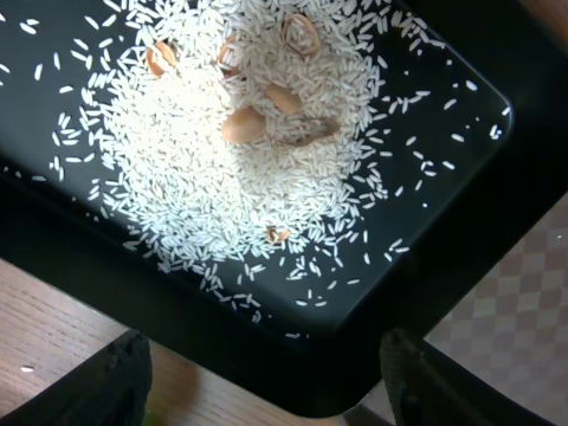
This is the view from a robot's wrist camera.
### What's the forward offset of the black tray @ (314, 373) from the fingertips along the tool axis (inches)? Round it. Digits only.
3

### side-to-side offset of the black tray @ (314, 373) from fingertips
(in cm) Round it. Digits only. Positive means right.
3

